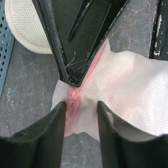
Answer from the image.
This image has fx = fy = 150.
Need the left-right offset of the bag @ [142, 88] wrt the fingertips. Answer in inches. Probably 2.4 inches to the right.
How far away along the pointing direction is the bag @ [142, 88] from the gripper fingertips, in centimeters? 1.3 centimeters in the pointing direction.
